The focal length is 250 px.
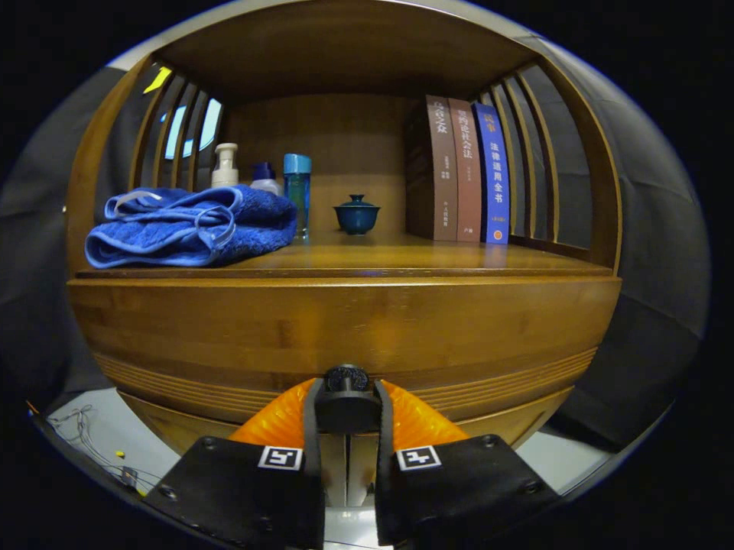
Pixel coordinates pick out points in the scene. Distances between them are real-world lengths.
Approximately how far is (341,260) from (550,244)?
27.4cm

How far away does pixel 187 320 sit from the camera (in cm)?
11.5

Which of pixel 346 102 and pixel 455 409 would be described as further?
pixel 346 102

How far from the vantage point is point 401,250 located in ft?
0.690

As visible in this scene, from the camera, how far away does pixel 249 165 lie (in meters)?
0.406

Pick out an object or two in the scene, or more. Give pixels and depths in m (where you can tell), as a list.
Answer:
- shelf roof [345, 53]
- knob [347, 380]
- countertop [391, 256]
- books [468, 172]: 0.300 m

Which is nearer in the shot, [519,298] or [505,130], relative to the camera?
[519,298]

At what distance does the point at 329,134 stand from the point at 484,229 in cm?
34.5

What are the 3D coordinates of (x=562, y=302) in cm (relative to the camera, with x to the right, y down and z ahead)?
(14.1, 2.1, 13.9)

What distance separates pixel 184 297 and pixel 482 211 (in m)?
0.358

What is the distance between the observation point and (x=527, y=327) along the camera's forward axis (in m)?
0.139

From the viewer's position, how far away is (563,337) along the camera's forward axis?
5.75 inches

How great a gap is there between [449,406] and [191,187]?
0.472m

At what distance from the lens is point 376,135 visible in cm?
41.9

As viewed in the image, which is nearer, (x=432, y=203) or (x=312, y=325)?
(x=312, y=325)

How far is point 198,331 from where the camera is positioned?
11.7cm

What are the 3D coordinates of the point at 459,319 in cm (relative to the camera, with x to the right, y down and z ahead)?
(5.2, 2.8, 13.2)

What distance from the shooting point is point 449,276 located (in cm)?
13.7
